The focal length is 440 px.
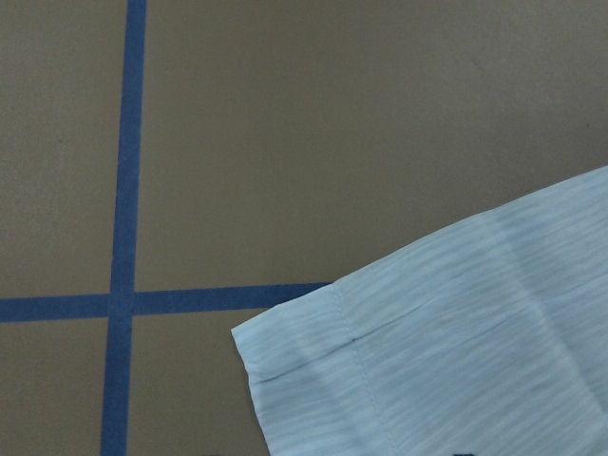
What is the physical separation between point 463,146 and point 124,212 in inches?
6.60

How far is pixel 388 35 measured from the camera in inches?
9.54

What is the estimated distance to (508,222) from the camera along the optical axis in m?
0.21

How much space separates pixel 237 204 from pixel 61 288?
0.08 m

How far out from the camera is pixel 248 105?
22.2 cm

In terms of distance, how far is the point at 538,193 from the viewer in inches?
8.65

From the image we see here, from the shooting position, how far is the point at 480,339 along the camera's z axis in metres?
0.20

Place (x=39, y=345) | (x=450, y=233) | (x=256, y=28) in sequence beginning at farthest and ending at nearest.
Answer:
(x=256, y=28)
(x=450, y=233)
(x=39, y=345)

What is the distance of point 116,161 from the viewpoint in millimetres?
207

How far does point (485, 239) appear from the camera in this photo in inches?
8.28

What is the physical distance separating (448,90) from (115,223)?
18.0 centimetres

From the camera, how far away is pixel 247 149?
0.704ft

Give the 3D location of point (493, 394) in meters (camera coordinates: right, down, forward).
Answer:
(0.081, 0.070, 0.189)

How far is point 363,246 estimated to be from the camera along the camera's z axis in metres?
0.21

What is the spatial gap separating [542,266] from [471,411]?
7.6cm

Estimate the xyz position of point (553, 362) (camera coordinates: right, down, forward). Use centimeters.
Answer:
(11.0, 5.8, 19.5)

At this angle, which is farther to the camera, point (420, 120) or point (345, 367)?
point (420, 120)

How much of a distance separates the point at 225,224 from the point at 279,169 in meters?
0.04

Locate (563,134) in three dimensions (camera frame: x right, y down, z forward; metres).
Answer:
(0.137, -0.051, 0.233)

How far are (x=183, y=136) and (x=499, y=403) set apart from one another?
0.19 m

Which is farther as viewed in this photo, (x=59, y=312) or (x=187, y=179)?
(x=187, y=179)

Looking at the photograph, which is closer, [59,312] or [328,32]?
[59,312]

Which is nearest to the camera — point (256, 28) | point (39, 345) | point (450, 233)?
point (39, 345)
